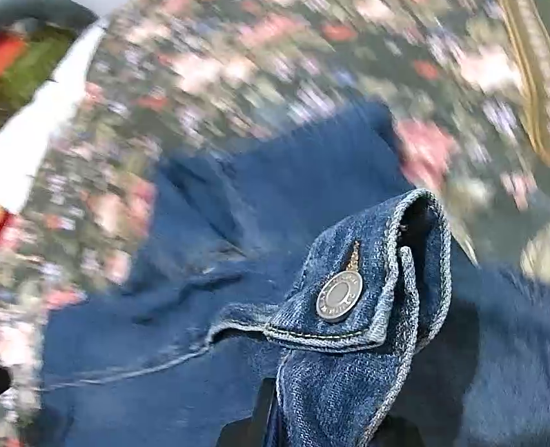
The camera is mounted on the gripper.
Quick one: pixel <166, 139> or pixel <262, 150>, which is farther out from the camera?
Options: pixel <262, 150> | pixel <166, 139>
pixel <166, 139>
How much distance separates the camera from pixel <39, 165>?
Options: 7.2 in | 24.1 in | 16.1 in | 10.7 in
24.1 in
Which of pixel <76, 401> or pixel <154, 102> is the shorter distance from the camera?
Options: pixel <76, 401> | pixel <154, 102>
pixel <76, 401>
